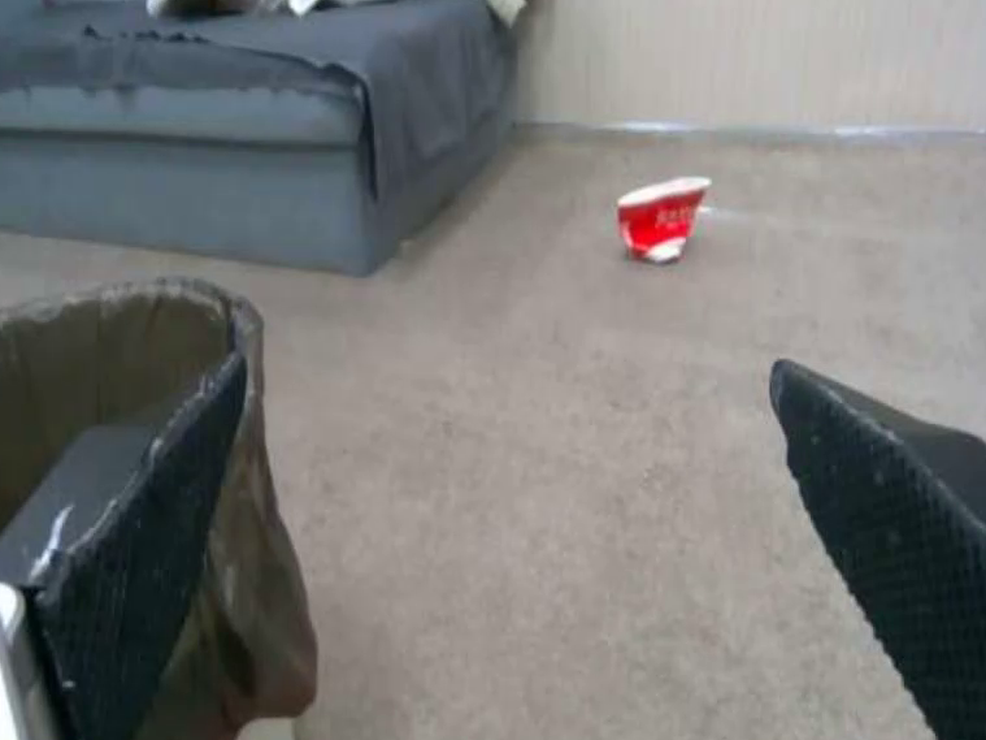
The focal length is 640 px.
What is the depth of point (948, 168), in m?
1.179
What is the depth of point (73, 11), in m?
1.434
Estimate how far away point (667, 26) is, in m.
1.421
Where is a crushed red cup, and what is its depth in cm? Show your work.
Location: (659, 211)
Opposite edges: (621, 197), (692, 226)
Span in pixels = √((692 - 621)² + (226 - 197)²) = 77 px
Actual span ≈ 12.4 cm
Distance = focal length × actual span / span in pixels = 640 × 12.4 / 77 = 103.1 cm
